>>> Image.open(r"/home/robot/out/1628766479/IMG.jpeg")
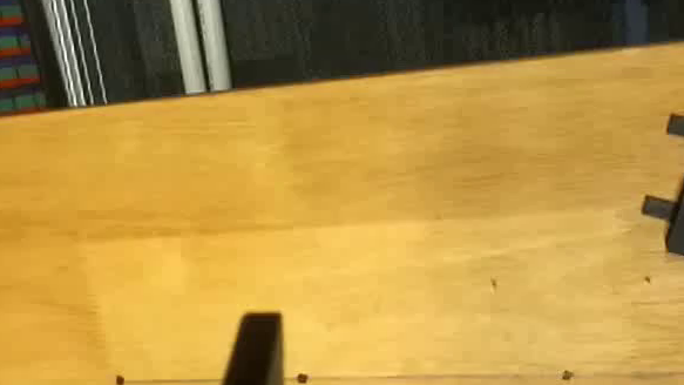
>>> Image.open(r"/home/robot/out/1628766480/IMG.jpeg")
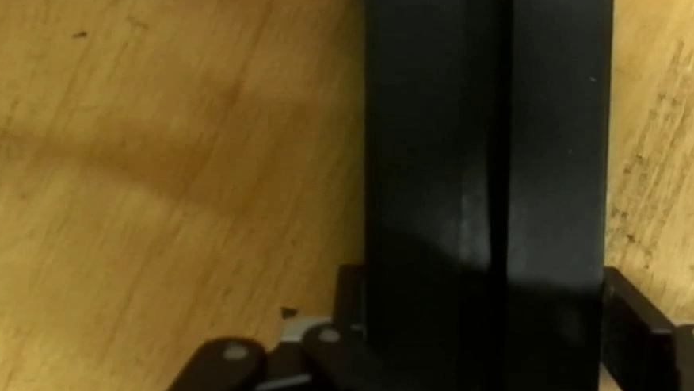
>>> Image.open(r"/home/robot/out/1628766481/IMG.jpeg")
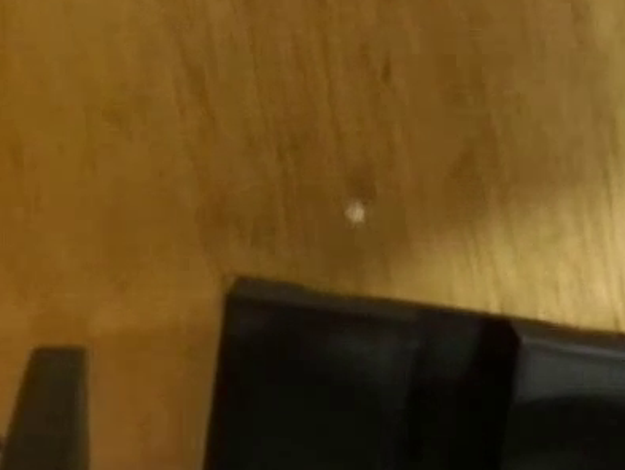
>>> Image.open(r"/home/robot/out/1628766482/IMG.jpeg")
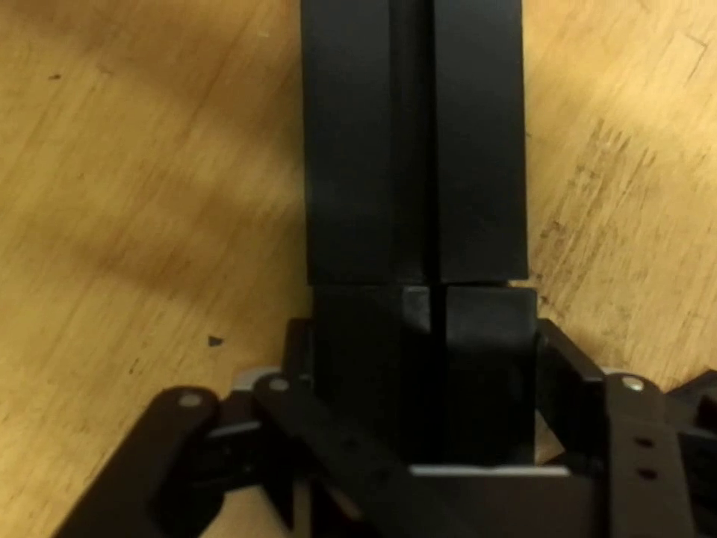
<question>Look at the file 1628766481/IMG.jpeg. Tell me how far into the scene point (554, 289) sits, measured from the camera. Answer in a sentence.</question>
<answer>It's about 0.17 m away.</answer>
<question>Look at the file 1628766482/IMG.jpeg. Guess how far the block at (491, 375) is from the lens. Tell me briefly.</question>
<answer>Depth: 0.16 m.</answer>
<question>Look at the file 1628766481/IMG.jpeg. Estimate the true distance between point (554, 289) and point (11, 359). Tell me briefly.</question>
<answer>Around 0.08 m.</answer>
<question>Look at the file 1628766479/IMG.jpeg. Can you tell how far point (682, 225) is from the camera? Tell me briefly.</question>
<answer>Roughly 0.36 m.</answer>
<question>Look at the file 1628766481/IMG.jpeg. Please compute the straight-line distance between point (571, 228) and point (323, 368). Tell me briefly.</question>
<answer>Somewhere around 0.04 m.</answer>
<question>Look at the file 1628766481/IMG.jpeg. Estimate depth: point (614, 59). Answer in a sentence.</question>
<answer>It's about 0.16 m away.</answer>
